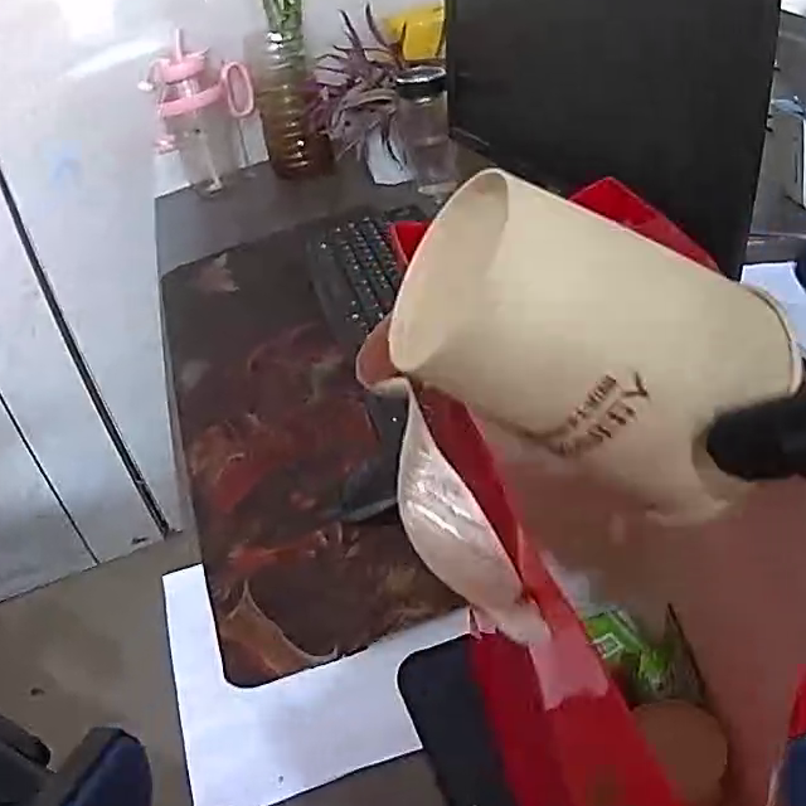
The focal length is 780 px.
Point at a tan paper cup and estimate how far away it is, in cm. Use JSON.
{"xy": [572, 331], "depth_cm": 16.3}
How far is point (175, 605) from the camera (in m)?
0.54
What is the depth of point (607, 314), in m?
0.16
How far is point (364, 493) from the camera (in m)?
0.57
